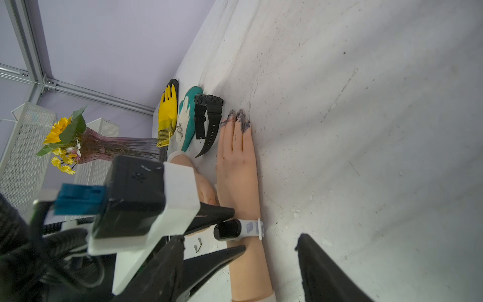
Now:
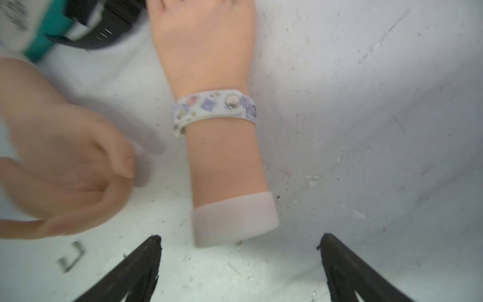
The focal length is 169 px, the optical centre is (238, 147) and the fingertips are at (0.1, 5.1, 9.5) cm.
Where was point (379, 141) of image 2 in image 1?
[338, 183]
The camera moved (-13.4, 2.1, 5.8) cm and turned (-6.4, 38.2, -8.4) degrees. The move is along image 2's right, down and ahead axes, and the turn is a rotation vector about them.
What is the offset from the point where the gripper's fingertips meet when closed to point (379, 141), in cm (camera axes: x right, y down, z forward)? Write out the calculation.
Match in image 1: (338, 183)
Lens distortion: small
With the camera's turn undone = (338, 183) rotated by (6.4, -38.2, 8.4) degrees = (211, 164)
Parallax in x = 211 - 379 = -168 px
Pixels from centre = 211 - 238 = -27 px
Depth = (focal length * move right - pixels from centre * move ahead) / parallax = (169 * (-13.4) - (-27) * 5.8) / (-168) = (-2264.6 - (-156.6)) / (-168) = -2108 / (-168) = 12.5 cm
Right of the camera = (x - centre x) * depth / focal length = (379 - 238) * 12.5 / 169 = 10.4 cm
Down from the camera = (y - centre y) * depth / focal length = (141 - 147) * 12.5 / 169 = -0.4 cm
From the fingertips = (right, down, depth) - fingertips = (10.4, -0.4, 12.5) - (0.1, 5.1, 9.5) = (10.3, -5.5, 3.0) cm
If I closed now, would that point be between the fingertips? no
